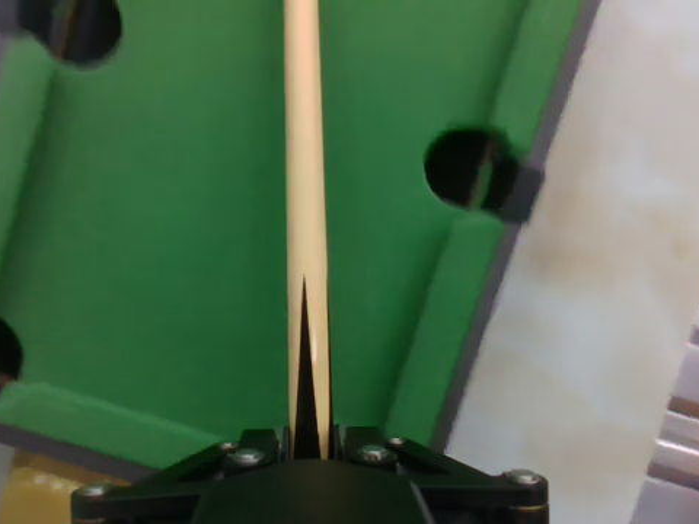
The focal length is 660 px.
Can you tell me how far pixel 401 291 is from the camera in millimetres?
296

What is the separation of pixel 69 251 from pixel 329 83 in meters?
0.129

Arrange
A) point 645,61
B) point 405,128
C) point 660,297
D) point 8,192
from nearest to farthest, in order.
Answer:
1. point 8,192
2. point 405,128
3. point 645,61
4. point 660,297

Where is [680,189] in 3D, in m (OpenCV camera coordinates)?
(0.181, -0.039, 0.369)

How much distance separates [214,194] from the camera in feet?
0.901

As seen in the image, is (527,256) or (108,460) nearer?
(108,460)

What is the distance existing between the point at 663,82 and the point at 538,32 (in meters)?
0.118

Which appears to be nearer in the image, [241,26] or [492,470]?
[241,26]

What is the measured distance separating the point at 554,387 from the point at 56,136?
0.946ft

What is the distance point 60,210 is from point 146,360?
0.237ft

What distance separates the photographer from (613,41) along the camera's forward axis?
1.150ft

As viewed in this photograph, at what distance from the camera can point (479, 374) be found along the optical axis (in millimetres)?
372

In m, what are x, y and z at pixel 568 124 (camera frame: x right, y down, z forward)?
(0.116, -0.073, 0.355)

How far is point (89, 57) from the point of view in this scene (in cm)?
26.2

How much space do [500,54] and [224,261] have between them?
147 mm

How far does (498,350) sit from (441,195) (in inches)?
4.65

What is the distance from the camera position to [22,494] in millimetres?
284

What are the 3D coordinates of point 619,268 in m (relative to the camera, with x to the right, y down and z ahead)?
(0.149, 0.004, 0.372)

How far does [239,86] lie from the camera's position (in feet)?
0.882

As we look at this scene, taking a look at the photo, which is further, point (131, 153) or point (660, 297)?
point (660, 297)

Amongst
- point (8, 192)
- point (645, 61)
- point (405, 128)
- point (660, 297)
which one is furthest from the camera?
point (660, 297)

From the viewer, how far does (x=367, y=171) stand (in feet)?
0.935

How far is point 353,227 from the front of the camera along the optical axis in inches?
11.37
